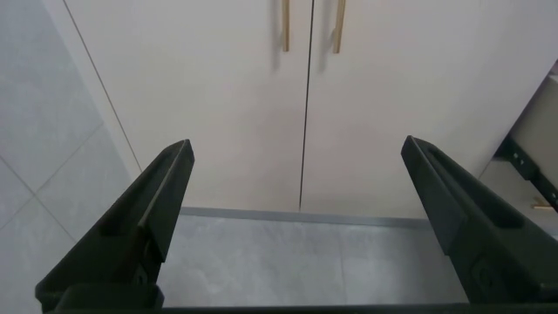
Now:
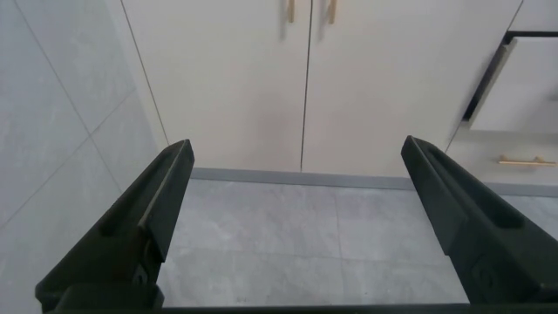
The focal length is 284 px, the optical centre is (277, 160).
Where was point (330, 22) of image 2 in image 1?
[334, 51]
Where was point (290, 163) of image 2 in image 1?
[288, 202]
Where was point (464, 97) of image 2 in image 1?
[495, 134]
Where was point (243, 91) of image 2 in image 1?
[230, 127]
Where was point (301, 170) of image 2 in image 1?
[299, 210]
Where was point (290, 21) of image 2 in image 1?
[285, 50]
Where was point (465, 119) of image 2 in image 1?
[496, 158]
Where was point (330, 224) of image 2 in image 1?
[333, 272]
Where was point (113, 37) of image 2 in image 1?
[68, 69]
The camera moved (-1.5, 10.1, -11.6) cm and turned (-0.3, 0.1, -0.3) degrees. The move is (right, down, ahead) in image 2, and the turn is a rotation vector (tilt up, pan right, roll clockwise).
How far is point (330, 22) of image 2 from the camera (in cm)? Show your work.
Same point in image 1: (334, 51)
Lens distortion: small
With the camera's turn undone = (334, 51) rotated by (0.3, -0.1, 0.3) degrees = (334, 50)
Shift in y = 50 - 22 = 28 px
Pixels from centre = 50 - 160 = -110 px
Depth = (focal length * move down - pixels from centre * move ahead) / shift = (284 * 10.1 - (-110) * (-11.6)) / 28 = (2868.4 - 1276) / 28 = 1592.4 / 28 = 56.9 cm
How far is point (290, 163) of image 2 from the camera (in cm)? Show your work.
Same point in image 1: (288, 202)
Lens distortion: small
With the camera's turn undone = (288, 202) rotated by (0.3, -0.1, 0.3) degrees = (287, 201)
Shift in y = 201 - 163 = 38 px
Pixels from centre = 201 - 160 = 41 px
Depth = (focal length * move down - pixels from centre * move ahead) / shift = (284 * 10.1 - 41 * (-11.6)) / 38 = (2868.4 - (-475.6)) / 38 = 3344 / 38 = 88.0 cm
